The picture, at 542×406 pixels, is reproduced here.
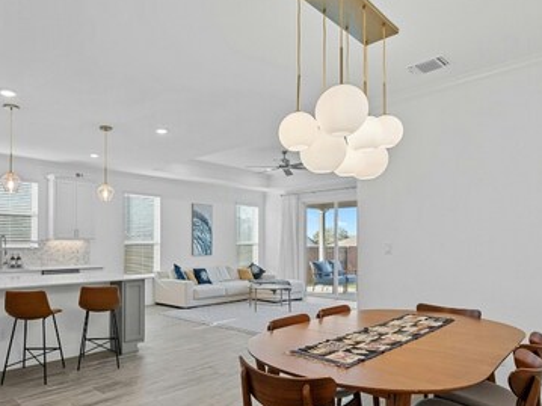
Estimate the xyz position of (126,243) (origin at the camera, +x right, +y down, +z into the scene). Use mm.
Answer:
(-3009, 843, 7934)

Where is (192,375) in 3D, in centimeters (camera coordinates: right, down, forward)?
(-79, 173, 385)

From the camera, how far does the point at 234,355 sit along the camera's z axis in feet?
15.1

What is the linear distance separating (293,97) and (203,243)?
586cm

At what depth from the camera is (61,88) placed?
375cm

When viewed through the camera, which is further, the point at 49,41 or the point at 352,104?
the point at 49,41

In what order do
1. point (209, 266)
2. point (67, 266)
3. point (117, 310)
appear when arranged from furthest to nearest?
point (209, 266), point (67, 266), point (117, 310)

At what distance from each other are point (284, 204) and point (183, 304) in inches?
168

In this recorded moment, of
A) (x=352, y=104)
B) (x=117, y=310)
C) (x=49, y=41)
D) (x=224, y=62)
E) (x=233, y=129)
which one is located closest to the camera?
(x=352, y=104)

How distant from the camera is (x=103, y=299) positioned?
154 inches

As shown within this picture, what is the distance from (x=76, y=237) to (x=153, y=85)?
4242mm

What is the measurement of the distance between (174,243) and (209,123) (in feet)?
14.5

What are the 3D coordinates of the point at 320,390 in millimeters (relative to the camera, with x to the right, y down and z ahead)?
(175, 693, 1492)

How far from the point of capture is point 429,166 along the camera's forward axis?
13.8ft

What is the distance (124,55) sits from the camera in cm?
321

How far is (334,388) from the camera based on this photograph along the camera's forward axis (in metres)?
1.51

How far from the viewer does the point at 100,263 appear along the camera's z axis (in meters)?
7.38

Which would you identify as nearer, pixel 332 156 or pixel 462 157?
pixel 332 156

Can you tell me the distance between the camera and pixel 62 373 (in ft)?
11.9

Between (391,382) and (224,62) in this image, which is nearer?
(391,382)

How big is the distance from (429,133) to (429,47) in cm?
98

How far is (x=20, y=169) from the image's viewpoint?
6376 millimetres

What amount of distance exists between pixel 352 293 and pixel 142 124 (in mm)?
7278
